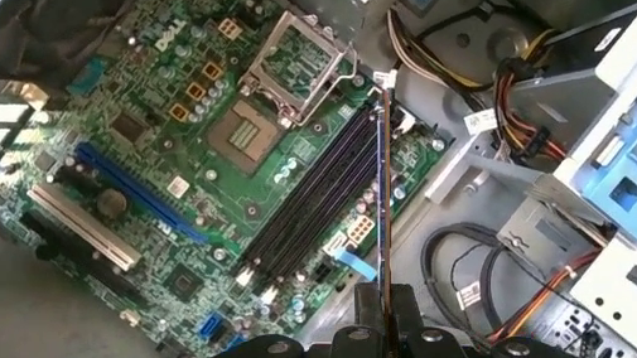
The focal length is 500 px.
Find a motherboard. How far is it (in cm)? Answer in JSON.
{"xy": [196, 183], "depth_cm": 35.1}
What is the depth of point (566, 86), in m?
0.241
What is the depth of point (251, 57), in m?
0.347
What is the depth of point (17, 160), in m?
0.350
